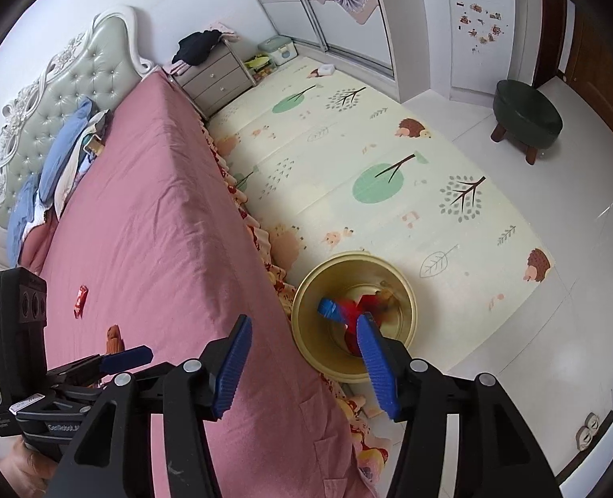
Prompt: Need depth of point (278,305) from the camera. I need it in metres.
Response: approx. 0.540 m

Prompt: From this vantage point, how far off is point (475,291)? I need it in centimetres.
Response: approx. 65.1 cm

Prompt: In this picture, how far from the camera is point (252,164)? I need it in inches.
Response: approx. 44.1 in

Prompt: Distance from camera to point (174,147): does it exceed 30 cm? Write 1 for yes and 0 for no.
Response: 1

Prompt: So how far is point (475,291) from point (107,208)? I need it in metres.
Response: approx. 1.221 m

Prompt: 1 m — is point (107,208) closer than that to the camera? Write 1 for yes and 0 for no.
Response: 1

